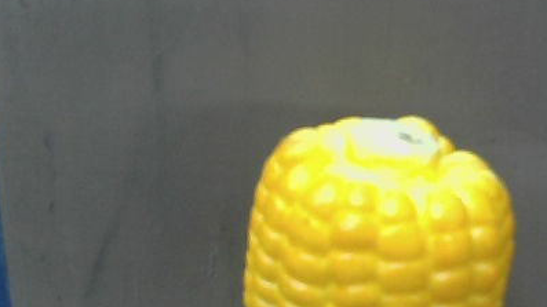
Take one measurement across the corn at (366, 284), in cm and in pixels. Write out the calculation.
Actual size: about 4.7 cm
Endpoints: (244, 284), (504, 284)
Size in pixels = 504 - 244 = 260 px
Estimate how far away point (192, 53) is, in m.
0.144
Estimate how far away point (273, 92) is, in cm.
14.4
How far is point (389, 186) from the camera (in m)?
0.106
